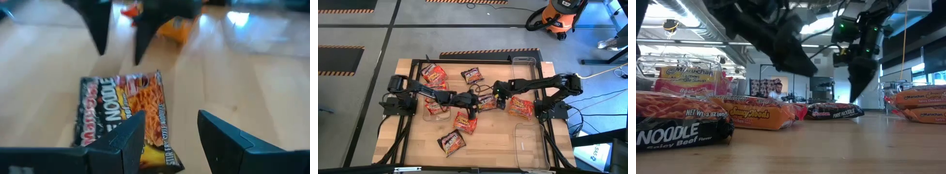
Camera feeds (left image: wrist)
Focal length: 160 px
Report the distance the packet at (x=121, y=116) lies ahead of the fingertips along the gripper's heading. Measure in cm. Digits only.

6.4

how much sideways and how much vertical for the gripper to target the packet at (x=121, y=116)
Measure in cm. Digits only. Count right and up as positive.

(-5.1, -3.7)

